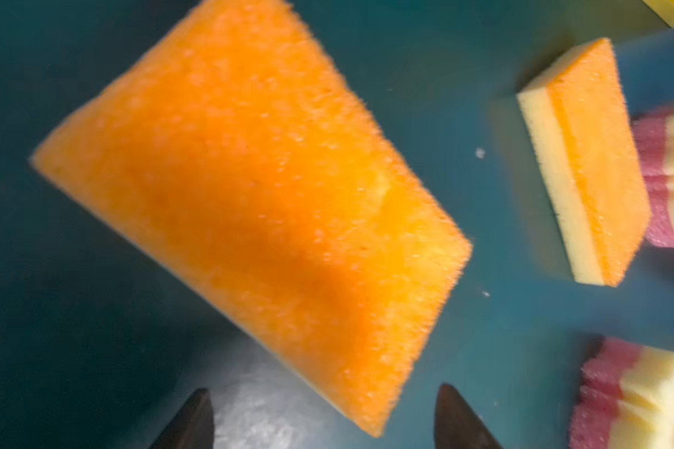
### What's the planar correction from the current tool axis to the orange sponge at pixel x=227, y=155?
left 2.2 cm, up 5.3 cm

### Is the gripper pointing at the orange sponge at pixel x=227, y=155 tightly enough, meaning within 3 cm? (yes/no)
no

